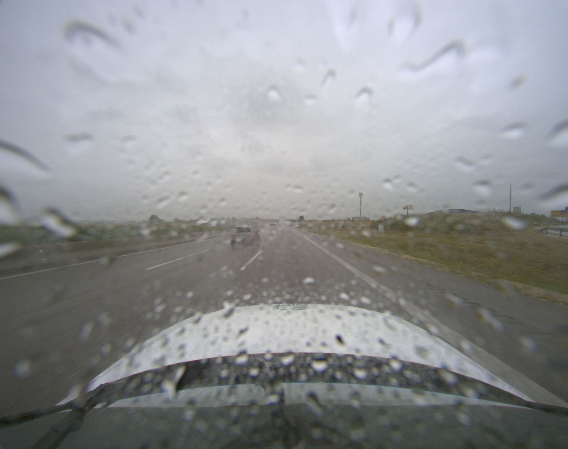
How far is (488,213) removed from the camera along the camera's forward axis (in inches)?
1214

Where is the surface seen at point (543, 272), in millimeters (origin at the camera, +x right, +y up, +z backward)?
(8917, -1691, -7405)

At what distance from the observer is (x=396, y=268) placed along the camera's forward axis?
23.6 ft

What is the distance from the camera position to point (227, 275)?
20.6ft

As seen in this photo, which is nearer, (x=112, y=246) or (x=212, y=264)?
(x=212, y=264)

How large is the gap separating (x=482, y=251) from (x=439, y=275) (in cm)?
707

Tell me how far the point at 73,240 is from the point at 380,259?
14.5 metres

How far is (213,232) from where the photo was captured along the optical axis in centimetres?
2855

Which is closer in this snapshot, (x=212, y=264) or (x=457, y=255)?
(x=212, y=264)

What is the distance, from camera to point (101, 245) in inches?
452

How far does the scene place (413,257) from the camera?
33.1 feet

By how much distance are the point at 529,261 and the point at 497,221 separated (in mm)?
22936

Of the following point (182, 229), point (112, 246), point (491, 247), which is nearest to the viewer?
point (491, 247)

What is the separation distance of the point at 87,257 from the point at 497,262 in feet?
62.1

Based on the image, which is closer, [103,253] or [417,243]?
[103,253]

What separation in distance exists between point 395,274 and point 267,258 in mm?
5197

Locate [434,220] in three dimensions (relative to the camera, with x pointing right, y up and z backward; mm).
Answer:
(24600, 429, -35575)

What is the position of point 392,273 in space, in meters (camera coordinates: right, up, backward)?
(3.09, -1.49, -6.32)

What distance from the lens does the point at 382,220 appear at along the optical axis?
5764 centimetres

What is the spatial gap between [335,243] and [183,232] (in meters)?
14.9

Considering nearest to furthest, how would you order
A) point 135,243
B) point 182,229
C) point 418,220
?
point 135,243 → point 182,229 → point 418,220

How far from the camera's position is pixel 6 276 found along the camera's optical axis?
261 inches

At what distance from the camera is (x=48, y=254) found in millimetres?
8998
